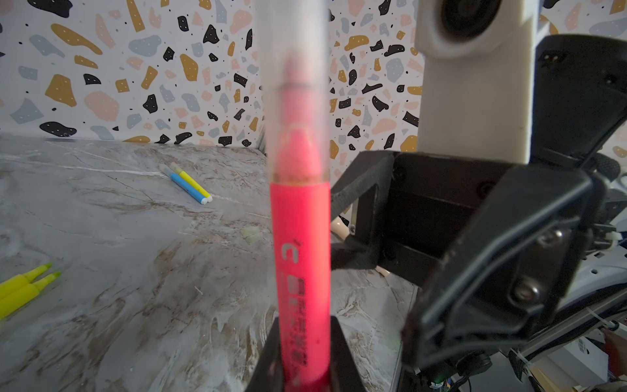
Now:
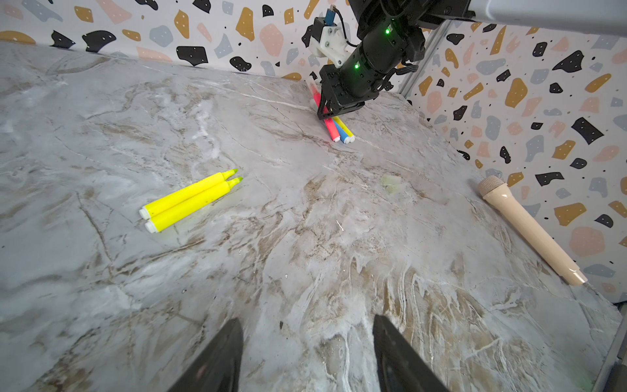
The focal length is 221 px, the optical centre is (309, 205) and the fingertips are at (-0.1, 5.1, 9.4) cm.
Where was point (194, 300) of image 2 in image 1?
out of view
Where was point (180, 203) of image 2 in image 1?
out of view
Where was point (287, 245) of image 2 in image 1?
[132, 333]
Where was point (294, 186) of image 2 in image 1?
[141, 263]
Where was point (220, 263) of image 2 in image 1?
out of view
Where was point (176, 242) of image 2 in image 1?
out of view
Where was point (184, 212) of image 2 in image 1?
out of view
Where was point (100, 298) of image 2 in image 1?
out of view
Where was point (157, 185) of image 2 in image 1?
out of view
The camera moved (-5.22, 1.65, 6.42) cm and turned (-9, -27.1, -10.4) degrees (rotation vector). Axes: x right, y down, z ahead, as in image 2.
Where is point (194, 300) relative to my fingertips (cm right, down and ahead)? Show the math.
Same point in image 1: out of view, so can't triangulate
Depth: about 21.3 cm
Right of the camera: about -11.1 cm
Down from the camera: about 8.5 cm
From the fingertips = (right, down, depth) - fingertips = (-11.1, 8.5, 21.3) - (-0.1, 5.1, 9.4) = (-11.0, 3.4, 11.9) cm
Between the fingers? no
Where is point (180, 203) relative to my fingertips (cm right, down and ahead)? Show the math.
Same point in image 1: out of view, so can't triangulate
Depth: about 25.4 cm
Right of the camera = (x - centre x) * depth / focal length = (180 - 309) * 25.4 / 221 = -14.8 cm
Down from the camera = (y - centre y) * depth / focal length = (203 - 205) * 25.4 / 221 = -0.2 cm
From the fingertips = (right, down, depth) - fingertips = (-14.8, -0.2, 25.4) - (-0.1, 5.1, 9.4) = (-14.7, -5.3, 16.0) cm
Between the fingers? no
